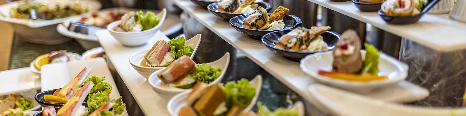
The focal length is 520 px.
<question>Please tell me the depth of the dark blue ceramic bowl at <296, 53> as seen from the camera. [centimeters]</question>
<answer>68.7</answer>
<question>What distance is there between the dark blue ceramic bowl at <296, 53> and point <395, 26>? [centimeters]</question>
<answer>13.4</answer>
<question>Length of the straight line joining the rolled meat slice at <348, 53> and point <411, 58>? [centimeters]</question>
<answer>18.5</answer>
